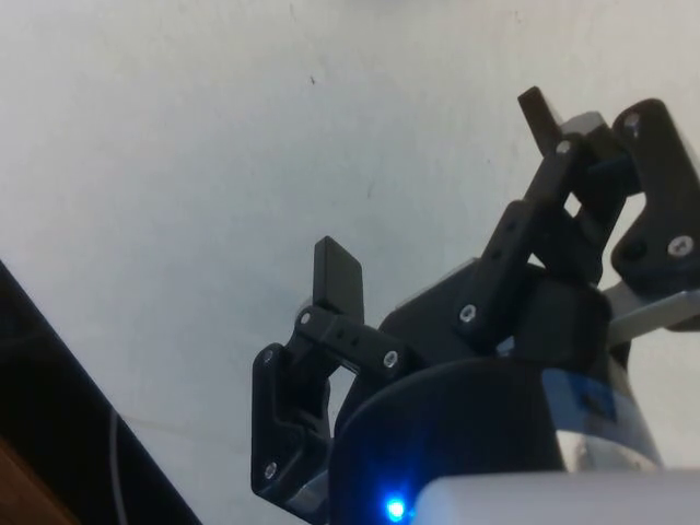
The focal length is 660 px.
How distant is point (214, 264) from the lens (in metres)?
0.516

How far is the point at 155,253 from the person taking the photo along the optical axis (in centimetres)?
51.6

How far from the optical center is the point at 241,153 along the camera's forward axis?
1.487 ft

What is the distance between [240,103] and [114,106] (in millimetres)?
85

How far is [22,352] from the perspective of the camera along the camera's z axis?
0.624 meters

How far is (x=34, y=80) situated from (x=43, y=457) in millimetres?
477

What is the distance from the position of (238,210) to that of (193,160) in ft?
0.157

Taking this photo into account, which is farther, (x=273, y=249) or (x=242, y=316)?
(x=242, y=316)

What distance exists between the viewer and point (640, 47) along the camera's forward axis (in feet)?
1.256

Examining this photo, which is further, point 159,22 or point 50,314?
point 50,314

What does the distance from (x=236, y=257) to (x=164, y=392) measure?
0.184 m

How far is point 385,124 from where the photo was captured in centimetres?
42.8

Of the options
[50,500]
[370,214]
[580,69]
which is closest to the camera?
[580,69]

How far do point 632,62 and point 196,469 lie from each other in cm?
54.9

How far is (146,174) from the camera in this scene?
0.472 metres

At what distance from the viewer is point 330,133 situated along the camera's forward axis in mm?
437

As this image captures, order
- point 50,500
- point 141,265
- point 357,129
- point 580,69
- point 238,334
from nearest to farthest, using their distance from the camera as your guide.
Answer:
point 580,69 → point 357,129 → point 141,265 → point 238,334 → point 50,500

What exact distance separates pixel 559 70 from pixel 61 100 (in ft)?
1.041

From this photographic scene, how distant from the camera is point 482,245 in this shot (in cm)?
47.8

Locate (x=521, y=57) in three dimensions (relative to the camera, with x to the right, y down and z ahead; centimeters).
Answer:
(9.9, -12.7, 39.3)

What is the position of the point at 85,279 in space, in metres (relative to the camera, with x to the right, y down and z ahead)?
(-0.215, 0.004, 0.540)

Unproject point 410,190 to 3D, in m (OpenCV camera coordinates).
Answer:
(0.040, -0.057, 0.457)

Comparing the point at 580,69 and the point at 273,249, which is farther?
the point at 273,249
